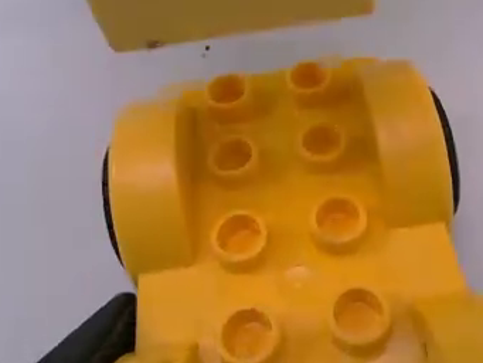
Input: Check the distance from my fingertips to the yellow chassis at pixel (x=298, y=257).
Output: Estimated at 1.6 centimeters.
